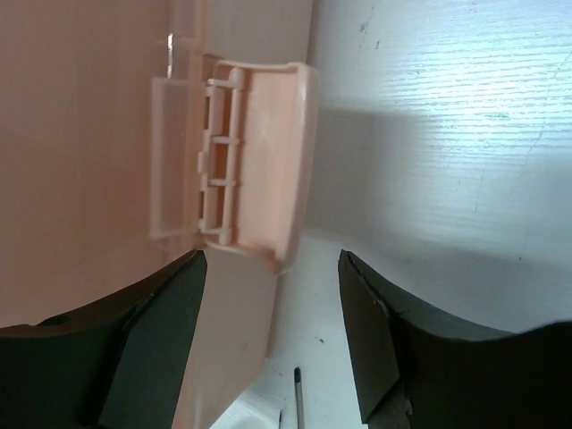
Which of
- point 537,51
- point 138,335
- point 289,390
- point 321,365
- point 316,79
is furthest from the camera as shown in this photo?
point 289,390

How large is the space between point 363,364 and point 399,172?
0.139 metres

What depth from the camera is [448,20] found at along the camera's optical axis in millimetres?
186

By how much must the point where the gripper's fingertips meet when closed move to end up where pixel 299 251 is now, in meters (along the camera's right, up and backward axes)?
(0.017, -0.008, -0.118)

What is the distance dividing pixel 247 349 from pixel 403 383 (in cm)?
22.2

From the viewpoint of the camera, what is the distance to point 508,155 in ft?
0.595

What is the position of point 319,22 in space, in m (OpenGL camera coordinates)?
(0.022, 0.129, -0.227)

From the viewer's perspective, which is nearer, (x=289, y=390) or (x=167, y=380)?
(x=167, y=380)

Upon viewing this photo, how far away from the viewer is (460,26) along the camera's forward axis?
183mm

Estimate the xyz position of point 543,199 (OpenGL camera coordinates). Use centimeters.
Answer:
(13.1, 1.0, -17.6)

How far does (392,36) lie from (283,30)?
0.210 ft

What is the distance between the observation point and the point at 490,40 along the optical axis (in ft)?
0.581

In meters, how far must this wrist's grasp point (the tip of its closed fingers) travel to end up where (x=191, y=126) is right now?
0.068

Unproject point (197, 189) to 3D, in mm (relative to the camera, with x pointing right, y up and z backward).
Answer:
(-41, 14, -162)

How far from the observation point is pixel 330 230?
0.816ft

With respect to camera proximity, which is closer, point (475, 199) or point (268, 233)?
point (268, 233)

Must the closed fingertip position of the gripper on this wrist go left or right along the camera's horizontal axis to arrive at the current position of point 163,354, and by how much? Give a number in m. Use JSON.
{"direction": "left", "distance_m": 0.029}

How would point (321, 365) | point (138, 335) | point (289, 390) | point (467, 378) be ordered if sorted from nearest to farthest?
point (467, 378)
point (138, 335)
point (321, 365)
point (289, 390)

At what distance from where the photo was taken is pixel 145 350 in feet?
0.287

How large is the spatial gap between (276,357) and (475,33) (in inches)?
10.69

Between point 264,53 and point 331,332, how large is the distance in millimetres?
197

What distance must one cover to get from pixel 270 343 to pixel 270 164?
201 mm

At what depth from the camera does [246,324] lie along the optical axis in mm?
261

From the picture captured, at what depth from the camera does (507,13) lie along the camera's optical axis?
0.171m

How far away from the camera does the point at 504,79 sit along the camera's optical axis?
176 mm

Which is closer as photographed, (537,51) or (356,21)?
(537,51)

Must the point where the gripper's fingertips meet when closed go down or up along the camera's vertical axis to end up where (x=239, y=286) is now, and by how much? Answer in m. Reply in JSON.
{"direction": "down", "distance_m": 0.028}
